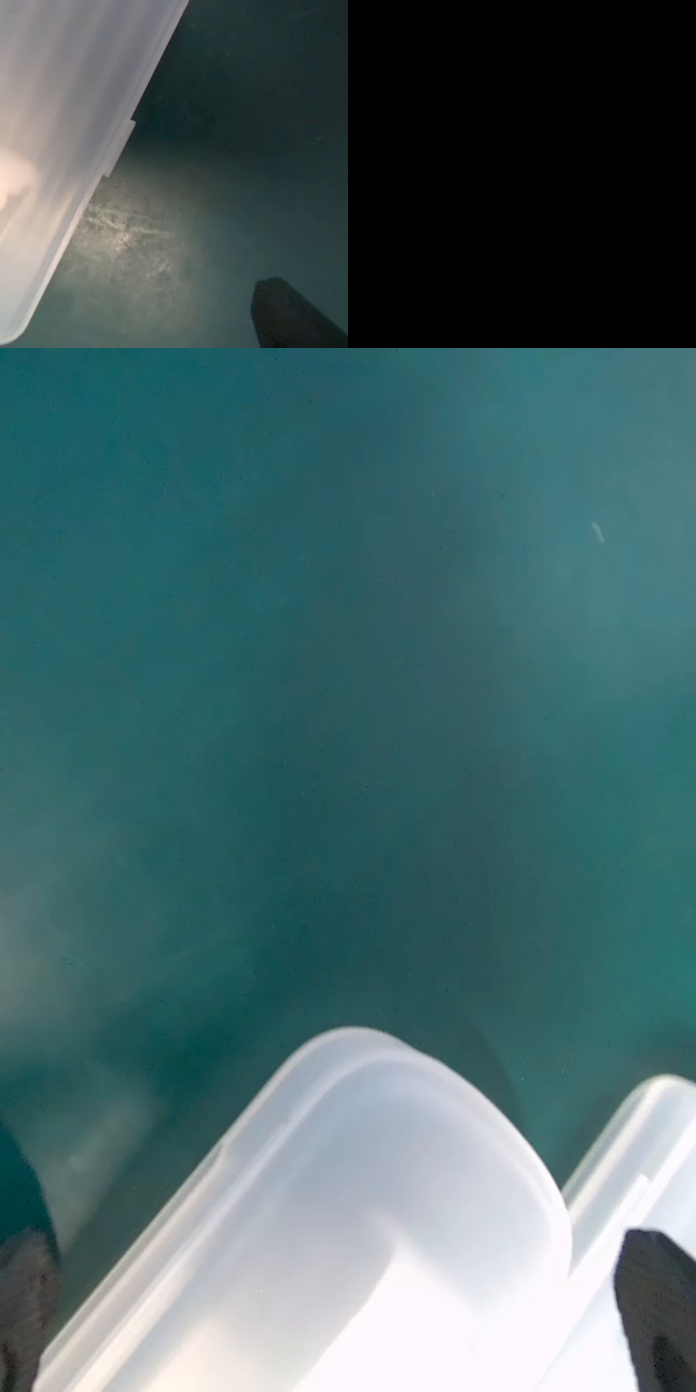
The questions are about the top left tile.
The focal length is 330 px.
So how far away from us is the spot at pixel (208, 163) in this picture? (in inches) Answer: 6.3 in
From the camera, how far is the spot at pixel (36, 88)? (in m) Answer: 0.133 m
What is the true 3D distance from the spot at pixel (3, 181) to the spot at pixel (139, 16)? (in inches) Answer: 3.7 in
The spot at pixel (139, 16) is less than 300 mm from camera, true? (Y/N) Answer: Y
